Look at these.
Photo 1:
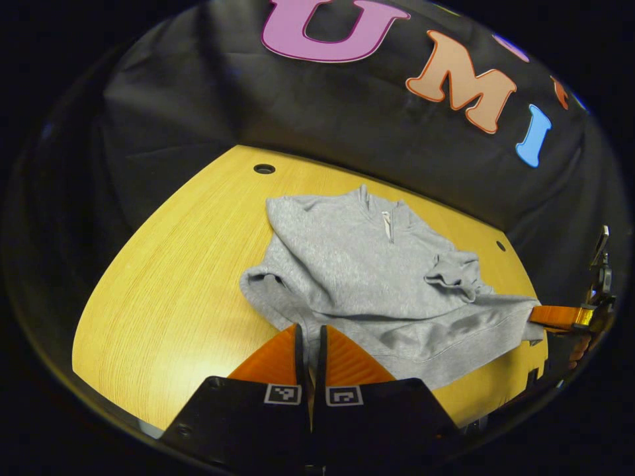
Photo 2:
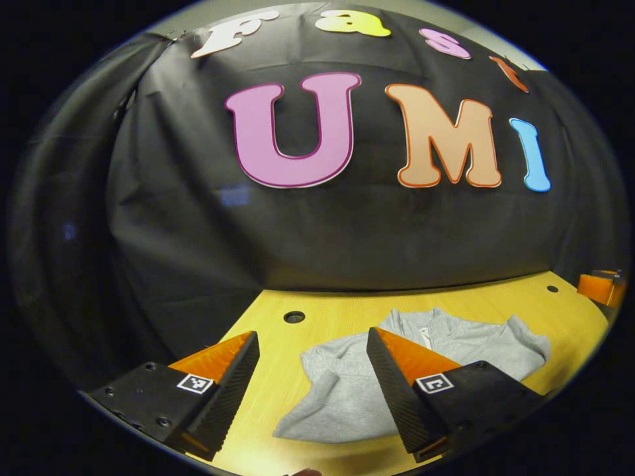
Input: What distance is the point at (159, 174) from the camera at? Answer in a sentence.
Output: The camera's distance to the point at (159, 174) comes out to 41.3 centimeters.
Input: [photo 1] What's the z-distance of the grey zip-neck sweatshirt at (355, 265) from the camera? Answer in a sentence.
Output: The grey zip-neck sweatshirt at (355, 265) sits 27.2 centimeters from the camera.
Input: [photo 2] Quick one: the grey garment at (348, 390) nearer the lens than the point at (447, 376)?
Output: nope
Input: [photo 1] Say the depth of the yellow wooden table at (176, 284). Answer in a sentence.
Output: From the lens, the yellow wooden table at (176, 284) is about 23.5 centimeters away.
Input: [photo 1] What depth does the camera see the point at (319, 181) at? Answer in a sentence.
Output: The picture puts the point at (319, 181) at a depth of 51.2 centimeters.
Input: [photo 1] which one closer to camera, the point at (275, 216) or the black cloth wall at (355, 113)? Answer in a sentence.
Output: For the point at (275, 216) versus the black cloth wall at (355, 113), closer to the camera is the point at (275, 216).
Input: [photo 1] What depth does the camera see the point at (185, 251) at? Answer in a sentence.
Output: The point at (185, 251) lies at roughly 27.8 centimeters from the camera.
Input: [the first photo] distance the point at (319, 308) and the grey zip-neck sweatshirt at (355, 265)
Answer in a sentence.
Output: The vector from the point at (319, 308) to the grey zip-neck sweatshirt at (355, 265) has a length of 8.0 centimeters.
